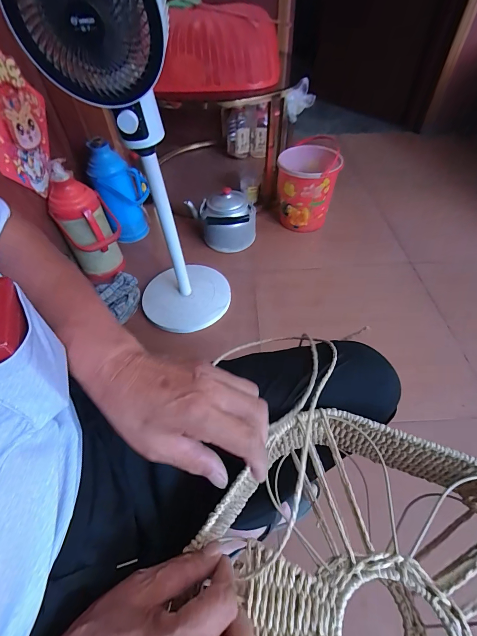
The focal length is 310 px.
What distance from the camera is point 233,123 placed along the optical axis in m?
1.600

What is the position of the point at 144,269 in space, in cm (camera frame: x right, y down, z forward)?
(-39.9, -20.4, 131.2)

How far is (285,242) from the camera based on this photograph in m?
1.314

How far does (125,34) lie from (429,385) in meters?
0.985

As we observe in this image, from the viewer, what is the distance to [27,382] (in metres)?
0.196

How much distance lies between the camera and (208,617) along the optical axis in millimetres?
207

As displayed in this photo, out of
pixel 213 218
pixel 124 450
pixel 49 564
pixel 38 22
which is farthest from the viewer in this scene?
pixel 213 218

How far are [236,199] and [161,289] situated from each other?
16.96 inches

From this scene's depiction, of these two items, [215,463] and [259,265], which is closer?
[215,463]

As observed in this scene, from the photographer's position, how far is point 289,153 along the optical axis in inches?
49.71

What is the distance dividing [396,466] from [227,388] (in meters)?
0.260

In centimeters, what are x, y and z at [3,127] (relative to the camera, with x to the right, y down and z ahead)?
(-60.4, -49.0, 79.8)

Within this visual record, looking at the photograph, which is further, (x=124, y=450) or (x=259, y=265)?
(x=259, y=265)

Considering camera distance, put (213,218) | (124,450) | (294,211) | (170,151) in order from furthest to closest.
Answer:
(170,151), (294,211), (213,218), (124,450)

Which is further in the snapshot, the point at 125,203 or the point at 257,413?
the point at 125,203

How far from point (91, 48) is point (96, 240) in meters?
0.612

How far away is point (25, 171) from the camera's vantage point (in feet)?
2.888

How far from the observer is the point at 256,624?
9.49 inches

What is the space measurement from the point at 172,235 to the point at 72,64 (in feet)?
1.356

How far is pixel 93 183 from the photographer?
42.38 inches

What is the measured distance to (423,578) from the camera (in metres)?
0.246

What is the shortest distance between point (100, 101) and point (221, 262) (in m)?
0.887

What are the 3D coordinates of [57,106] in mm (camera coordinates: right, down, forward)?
(-579, -676, 992)
